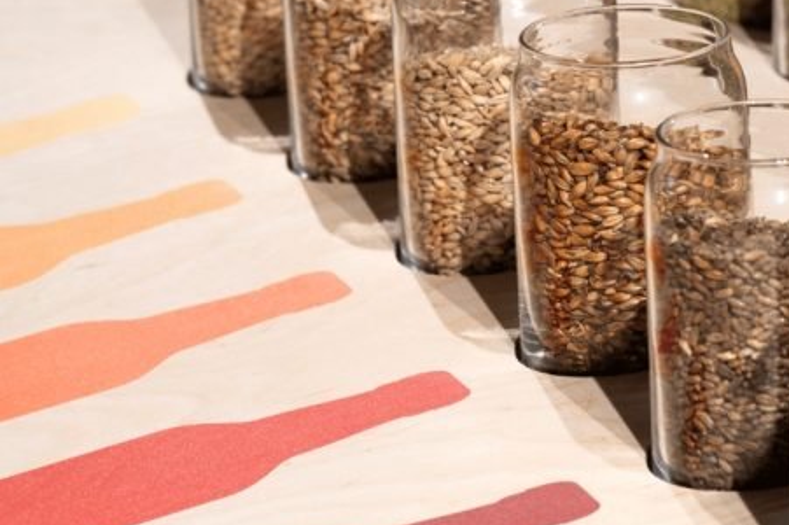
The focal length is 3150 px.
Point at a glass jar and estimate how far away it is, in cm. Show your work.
Pixel: (739, 275)
Edges: (693, 485), (777, 104)
Size in the image = √((777 − 693)² + (485 − 104)²) = 390 px
Actual size ≈ 12.0 cm
Depth = focal length × actual size / size in the image = 3150 × 12.0 / 390 = 96.9 cm
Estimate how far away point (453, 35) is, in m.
1.142
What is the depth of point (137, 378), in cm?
108.9
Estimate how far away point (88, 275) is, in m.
1.177
